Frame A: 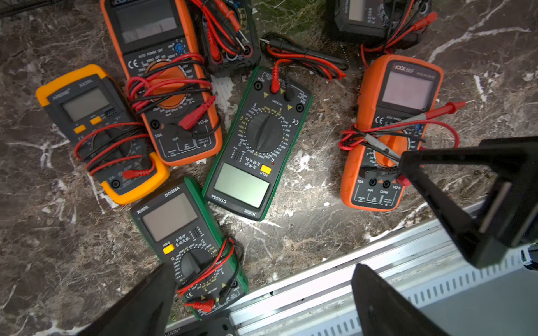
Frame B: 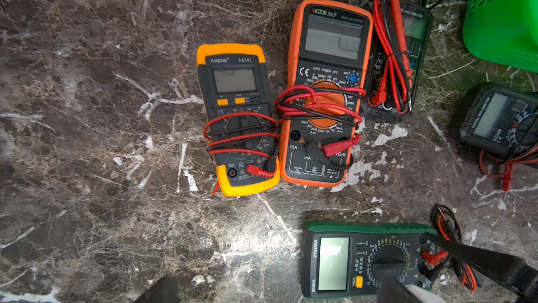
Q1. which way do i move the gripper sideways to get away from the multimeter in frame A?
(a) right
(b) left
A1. (a)

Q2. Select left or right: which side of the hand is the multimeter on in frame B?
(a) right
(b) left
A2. (a)

